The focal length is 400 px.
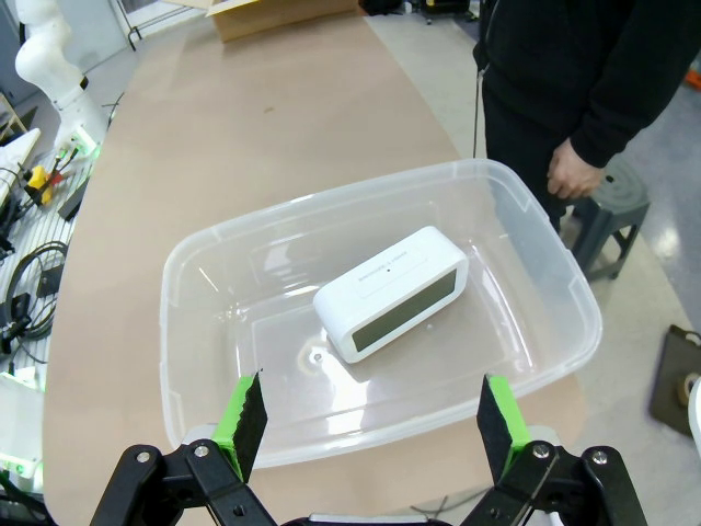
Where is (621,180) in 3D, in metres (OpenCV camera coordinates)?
(0.862, -0.295, 1.038)

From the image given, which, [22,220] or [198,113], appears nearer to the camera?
[198,113]

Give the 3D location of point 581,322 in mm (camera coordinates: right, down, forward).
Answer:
(175, 38, 266)

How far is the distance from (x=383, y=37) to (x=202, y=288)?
8.738 ft

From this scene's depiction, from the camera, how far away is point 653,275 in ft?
4.230

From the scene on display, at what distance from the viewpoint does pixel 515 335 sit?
0.356 metres

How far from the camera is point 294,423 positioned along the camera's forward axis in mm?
341

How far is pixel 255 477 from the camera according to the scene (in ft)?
1.034

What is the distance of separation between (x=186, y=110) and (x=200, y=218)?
12.20 inches

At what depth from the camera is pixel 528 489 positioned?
0.237ft

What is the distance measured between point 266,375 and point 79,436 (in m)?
0.244

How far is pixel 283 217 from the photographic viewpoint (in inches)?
13.66

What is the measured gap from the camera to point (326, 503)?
0.297 meters

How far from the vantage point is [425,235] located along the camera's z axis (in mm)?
347

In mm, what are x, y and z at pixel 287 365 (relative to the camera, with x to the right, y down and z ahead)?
(-61, 89, 372)

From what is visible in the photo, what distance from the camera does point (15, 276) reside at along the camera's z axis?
2.162 feet

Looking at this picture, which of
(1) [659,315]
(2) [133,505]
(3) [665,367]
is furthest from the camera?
(1) [659,315]

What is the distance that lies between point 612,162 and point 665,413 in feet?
2.874

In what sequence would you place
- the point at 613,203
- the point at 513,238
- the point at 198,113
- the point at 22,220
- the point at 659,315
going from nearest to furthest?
the point at 513,238 < the point at 198,113 < the point at 22,220 < the point at 613,203 < the point at 659,315

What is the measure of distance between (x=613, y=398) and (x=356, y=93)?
121.7 centimetres

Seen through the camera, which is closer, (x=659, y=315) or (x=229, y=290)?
(x=229, y=290)

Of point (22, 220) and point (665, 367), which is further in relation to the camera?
point (665, 367)

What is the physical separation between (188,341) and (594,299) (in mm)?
335
